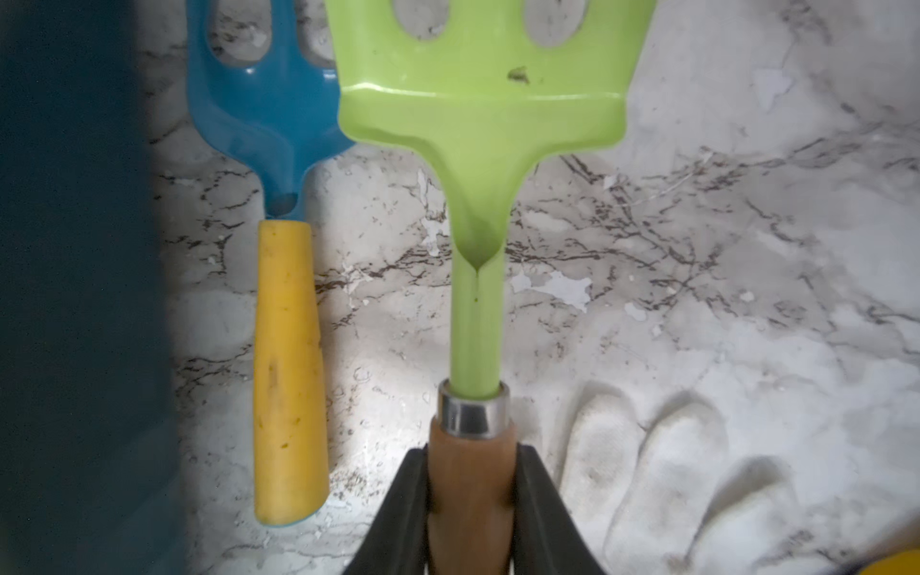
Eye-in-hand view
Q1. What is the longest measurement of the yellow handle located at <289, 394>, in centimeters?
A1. 9.8 cm

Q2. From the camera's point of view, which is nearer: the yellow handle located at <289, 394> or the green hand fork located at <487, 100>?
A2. the green hand fork

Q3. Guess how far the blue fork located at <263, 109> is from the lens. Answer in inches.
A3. 4.5 in

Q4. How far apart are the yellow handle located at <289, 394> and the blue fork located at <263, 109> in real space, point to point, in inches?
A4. 3.7 in

